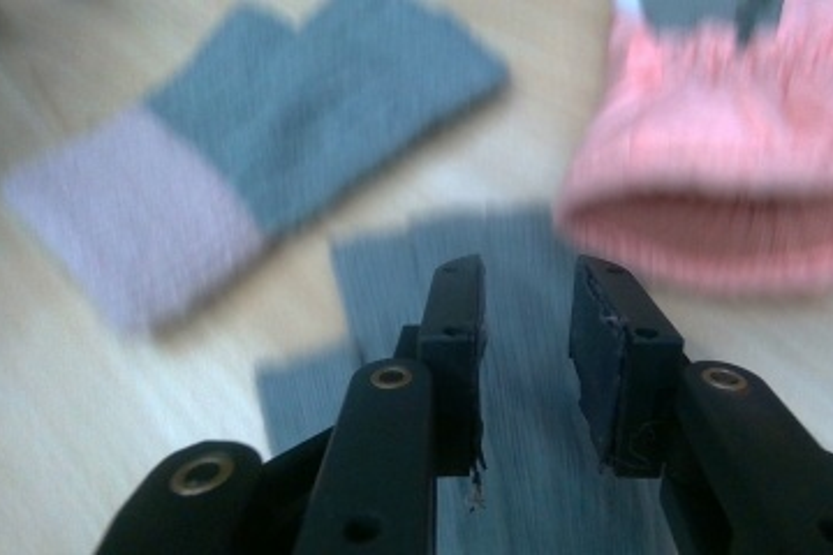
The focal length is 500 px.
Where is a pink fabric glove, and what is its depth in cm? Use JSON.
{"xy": [769, 172], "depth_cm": 10.6}
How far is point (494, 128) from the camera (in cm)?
18.1
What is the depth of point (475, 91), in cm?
18.1
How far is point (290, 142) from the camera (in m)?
0.168
